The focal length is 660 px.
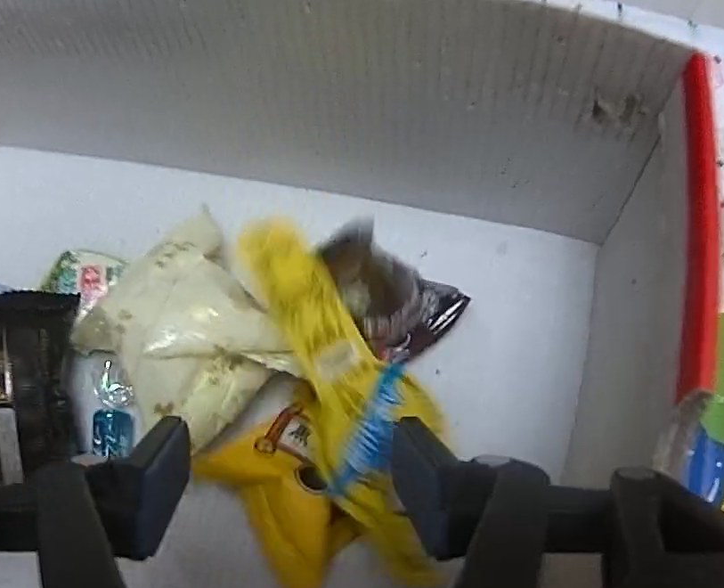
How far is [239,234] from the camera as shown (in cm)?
25.0

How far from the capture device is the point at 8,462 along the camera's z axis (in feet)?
0.633

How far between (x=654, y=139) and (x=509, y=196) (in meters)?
0.062

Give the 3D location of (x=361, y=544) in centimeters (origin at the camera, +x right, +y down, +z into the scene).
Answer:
(0.1, 8.1, 20.5)

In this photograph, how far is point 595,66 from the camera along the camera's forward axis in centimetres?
16.2

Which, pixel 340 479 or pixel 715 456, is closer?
pixel 340 479

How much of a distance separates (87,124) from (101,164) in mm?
25

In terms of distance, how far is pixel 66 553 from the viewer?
67 mm

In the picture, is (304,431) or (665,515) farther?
(304,431)

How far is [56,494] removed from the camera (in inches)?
3.23

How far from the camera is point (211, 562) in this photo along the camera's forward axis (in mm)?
206

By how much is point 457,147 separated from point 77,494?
0.539 ft

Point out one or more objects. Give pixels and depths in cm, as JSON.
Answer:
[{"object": "yellow Minion packet", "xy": [308, 314], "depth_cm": 19.2}, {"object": "black snack packet", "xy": [5, 350], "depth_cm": 19.9}]

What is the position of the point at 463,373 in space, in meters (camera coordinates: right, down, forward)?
(0.035, 0.027, 0.227)

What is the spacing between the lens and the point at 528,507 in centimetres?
8.5

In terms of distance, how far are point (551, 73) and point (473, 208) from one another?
7.7 cm

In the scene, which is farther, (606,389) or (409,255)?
(409,255)

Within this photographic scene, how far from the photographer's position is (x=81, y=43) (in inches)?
7.92
